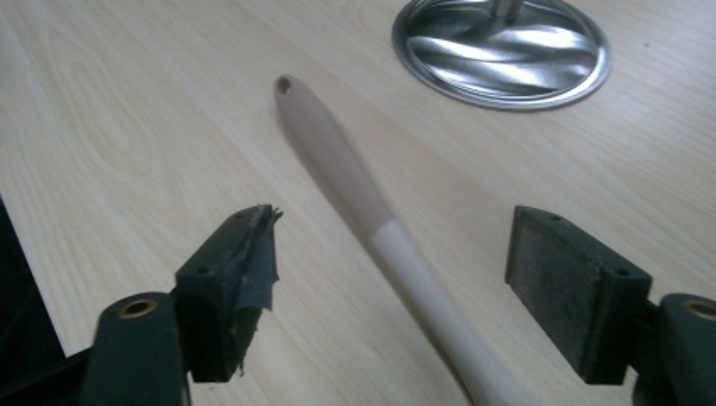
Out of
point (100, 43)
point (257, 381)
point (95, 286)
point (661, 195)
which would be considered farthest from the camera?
point (100, 43)

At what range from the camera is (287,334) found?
0.506 ft

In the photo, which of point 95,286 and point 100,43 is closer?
point 95,286

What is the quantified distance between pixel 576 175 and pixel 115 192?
246 mm

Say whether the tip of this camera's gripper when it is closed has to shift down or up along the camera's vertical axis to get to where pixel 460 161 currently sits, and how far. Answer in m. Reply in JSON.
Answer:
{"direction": "up", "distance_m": 0.029}

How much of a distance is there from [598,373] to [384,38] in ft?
0.808

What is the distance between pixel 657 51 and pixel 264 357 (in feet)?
1.038

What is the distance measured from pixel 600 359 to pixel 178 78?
0.262 metres

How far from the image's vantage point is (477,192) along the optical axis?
0.191 metres

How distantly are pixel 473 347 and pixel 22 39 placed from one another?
360 mm

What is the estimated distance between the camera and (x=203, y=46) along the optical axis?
10.24 inches

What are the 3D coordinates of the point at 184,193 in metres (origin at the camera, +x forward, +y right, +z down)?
(0.192, -0.091, -0.005)

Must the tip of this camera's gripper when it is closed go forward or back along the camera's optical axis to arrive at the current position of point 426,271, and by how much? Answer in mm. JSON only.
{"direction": "forward", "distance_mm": 53}

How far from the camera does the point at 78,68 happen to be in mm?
248

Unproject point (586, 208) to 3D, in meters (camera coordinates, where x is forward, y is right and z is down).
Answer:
(0.186, 0.117, 0.003)

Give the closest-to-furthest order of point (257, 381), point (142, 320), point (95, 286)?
point (142, 320) < point (257, 381) < point (95, 286)

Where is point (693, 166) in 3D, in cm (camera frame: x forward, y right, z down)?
(19.9, 18.4, -2.0)

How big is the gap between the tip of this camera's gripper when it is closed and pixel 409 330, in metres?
0.065

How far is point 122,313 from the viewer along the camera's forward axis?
2.44 inches

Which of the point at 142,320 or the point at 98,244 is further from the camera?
the point at 98,244

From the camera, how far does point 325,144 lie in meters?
0.205

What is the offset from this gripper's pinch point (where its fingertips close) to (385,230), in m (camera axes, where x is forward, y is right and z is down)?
(0.066, 0.005, 0.007)

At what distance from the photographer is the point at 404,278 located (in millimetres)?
165

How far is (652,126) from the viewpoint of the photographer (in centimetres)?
21.6

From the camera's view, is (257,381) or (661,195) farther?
(661,195)

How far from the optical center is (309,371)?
0.481 ft

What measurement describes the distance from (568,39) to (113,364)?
0.984ft
